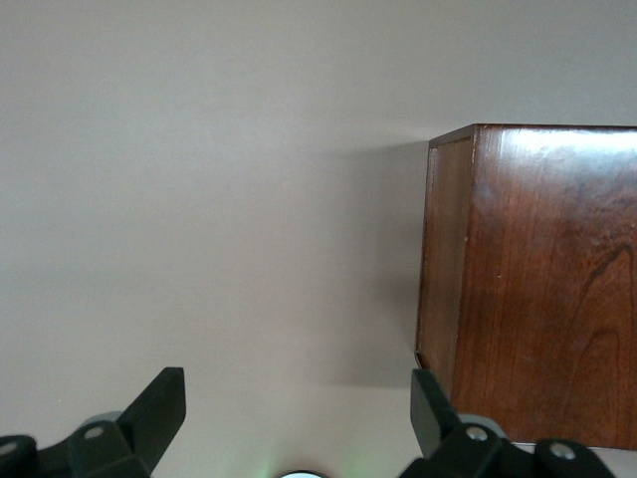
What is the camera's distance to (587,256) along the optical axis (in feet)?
1.27

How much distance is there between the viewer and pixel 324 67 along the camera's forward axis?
22.32 inches

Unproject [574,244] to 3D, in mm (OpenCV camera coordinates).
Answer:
(255, 1, 385)

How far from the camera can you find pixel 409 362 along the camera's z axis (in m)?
0.64

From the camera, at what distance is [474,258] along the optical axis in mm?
393

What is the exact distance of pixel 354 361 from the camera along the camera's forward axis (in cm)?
64.4

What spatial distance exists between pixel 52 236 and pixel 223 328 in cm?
32.3

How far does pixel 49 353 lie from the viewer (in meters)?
0.68

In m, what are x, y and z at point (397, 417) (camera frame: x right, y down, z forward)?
(0.130, 0.299, 0.657)

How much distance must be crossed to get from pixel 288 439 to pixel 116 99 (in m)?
0.63

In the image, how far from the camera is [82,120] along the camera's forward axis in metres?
0.60

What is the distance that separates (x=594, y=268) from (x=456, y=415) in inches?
14.21

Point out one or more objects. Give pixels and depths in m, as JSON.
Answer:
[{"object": "box", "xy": [537, 278], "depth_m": 0.393}]

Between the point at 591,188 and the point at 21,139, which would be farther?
the point at 21,139

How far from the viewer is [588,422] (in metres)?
0.42

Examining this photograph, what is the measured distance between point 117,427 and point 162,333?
1.938ft

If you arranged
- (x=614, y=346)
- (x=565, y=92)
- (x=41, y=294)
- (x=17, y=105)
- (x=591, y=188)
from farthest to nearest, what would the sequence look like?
1. (x=41, y=294)
2. (x=17, y=105)
3. (x=565, y=92)
4. (x=614, y=346)
5. (x=591, y=188)

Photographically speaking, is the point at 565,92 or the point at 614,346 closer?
the point at 614,346
